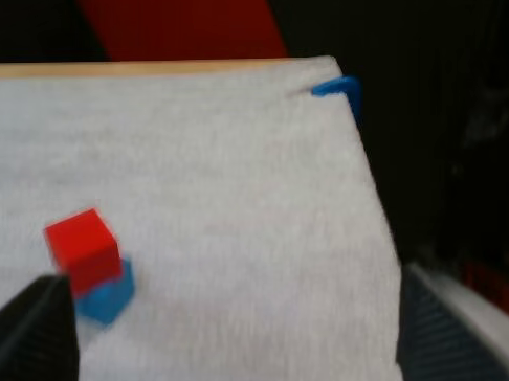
Looking at this image, is the red cube at pixel <85, 249> too wide for a gripper whose fingers open to 90 millimeters?
A: Yes B: No
-> B: No
In this wrist photo, which way must the red cube at pixel <85, 249> be shifted sideways to sit at the horizontal centre?
A: left B: right
-> B: right
